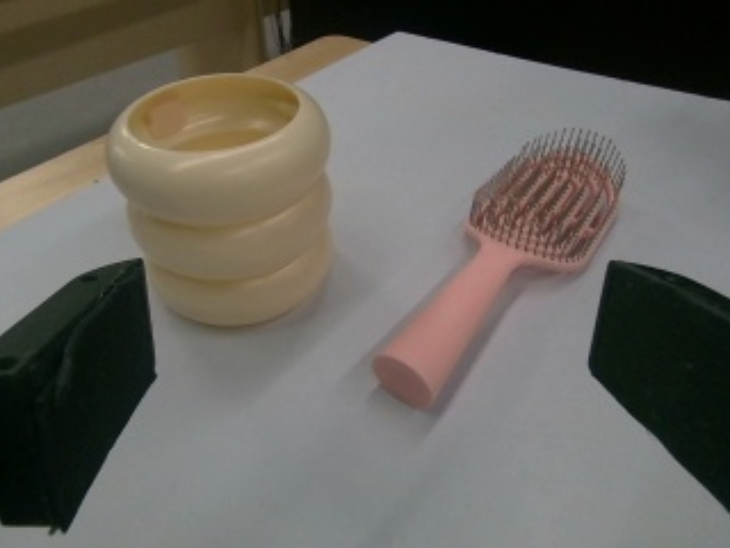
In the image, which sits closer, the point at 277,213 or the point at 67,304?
the point at 67,304

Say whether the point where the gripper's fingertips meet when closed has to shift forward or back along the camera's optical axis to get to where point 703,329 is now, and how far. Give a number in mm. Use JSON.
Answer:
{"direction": "back", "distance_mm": 34}

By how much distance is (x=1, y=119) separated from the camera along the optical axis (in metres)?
1.85

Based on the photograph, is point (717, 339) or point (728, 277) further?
point (728, 277)

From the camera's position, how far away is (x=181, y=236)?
21.2 centimetres

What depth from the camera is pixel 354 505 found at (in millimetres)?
194

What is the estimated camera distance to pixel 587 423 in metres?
0.23

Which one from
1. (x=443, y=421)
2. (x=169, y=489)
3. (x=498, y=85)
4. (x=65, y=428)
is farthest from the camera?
(x=498, y=85)

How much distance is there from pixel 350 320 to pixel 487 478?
10.0 cm

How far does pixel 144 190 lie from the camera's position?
19.6 cm

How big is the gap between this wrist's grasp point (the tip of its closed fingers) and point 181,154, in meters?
0.12

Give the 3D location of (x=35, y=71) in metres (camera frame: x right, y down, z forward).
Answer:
(-0.857, -0.526, 1.206)

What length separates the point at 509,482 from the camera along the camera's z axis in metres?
0.20

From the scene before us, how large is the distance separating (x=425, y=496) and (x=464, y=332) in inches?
2.87

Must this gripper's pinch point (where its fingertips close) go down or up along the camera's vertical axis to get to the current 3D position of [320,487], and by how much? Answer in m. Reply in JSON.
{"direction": "down", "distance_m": 0.084}

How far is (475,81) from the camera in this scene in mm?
478

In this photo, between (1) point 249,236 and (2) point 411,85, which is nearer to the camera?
(1) point 249,236

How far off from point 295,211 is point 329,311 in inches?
2.58

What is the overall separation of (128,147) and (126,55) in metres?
1.42

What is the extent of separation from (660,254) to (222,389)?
262 mm

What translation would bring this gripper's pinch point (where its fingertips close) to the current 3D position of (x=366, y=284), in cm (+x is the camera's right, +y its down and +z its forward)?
(0.1, 0.4, 17.1)

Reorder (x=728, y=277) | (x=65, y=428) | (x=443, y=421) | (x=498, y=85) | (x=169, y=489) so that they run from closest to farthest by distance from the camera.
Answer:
(x=65, y=428)
(x=169, y=489)
(x=443, y=421)
(x=728, y=277)
(x=498, y=85)

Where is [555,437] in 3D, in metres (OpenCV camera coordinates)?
(0.081, 0.070, 0.219)

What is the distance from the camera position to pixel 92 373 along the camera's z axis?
0.07 meters

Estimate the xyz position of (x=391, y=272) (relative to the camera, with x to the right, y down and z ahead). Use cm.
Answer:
(1.4, -0.1, 29.0)

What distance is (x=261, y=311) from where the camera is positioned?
24.5cm

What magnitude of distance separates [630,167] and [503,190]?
0.13 m
